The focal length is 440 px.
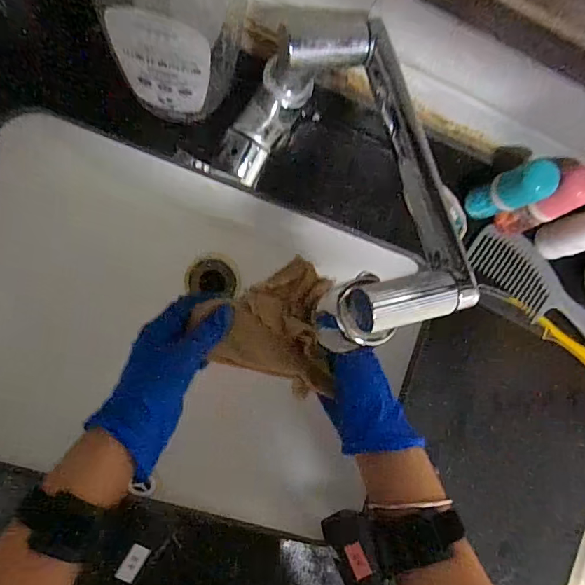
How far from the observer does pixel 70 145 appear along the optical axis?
1.469ft

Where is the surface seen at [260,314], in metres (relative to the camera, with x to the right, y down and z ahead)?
(-0.029, 0.020, 0.388)

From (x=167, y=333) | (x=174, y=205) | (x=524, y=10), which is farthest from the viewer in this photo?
(x=174, y=205)

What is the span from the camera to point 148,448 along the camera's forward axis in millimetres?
328

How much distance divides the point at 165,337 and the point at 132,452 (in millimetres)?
93

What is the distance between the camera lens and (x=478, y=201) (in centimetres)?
45.7

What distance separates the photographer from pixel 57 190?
1.494 ft

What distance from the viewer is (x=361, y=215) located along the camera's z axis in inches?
17.94

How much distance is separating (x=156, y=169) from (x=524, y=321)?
0.439 m

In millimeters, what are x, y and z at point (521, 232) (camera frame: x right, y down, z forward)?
(231, -59, 465)

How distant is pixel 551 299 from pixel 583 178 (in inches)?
5.59

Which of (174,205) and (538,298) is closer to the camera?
(538,298)

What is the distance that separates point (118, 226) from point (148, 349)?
0.230m

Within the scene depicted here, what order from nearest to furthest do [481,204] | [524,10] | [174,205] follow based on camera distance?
1. [524,10]
2. [481,204]
3. [174,205]

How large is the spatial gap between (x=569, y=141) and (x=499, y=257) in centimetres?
11.7

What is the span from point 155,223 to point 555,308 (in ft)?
1.525

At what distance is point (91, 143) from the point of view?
0.462 meters

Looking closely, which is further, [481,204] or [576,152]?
[481,204]

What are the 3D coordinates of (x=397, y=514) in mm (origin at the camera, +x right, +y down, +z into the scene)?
(80, 172, 330)

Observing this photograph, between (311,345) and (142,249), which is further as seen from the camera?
(142,249)

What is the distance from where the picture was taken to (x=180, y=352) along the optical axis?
1.181 ft

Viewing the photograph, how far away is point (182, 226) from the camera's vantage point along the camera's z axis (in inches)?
22.11

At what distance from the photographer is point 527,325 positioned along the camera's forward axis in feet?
1.571
